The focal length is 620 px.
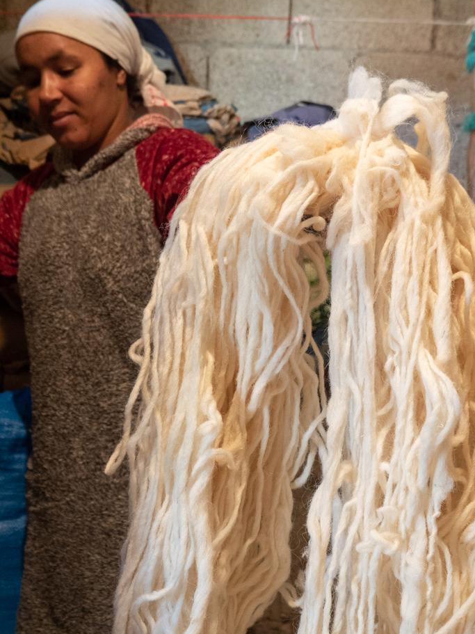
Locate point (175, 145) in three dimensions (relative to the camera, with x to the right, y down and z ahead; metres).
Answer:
(-0.08, -0.23, 0.83)

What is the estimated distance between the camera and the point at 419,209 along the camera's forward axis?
1.49 ft

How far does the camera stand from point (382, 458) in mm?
468

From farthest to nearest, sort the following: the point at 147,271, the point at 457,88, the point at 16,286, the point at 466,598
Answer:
the point at 457,88
the point at 16,286
the point at 147,271
the point at 466,598

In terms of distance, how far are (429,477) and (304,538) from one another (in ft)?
0.60

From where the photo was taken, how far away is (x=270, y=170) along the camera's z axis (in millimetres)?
469

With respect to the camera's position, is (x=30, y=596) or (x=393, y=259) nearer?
(x=393, y=259)

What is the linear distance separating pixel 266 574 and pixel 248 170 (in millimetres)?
344

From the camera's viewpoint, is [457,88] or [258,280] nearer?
[258,280]

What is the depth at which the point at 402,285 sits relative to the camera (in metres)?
0.45

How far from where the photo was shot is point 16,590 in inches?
41.0

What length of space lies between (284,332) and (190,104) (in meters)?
0.96

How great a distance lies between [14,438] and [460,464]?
2.68 feet

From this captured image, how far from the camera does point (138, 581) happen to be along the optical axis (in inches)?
20.0

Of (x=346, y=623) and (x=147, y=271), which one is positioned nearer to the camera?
(x=346, y=623)

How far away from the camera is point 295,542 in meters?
0.60

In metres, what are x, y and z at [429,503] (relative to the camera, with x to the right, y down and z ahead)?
(0.14, 0.13, 0.44)

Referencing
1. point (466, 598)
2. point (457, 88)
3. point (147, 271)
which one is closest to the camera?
point (466, 598)

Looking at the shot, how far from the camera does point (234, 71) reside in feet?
5.23

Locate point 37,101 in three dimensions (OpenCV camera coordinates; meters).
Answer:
(-0.29, -0.32, 0.92)

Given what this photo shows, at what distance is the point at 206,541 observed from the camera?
0.47 m

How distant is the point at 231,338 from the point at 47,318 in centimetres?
45

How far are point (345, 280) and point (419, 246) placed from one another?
2.3 inches
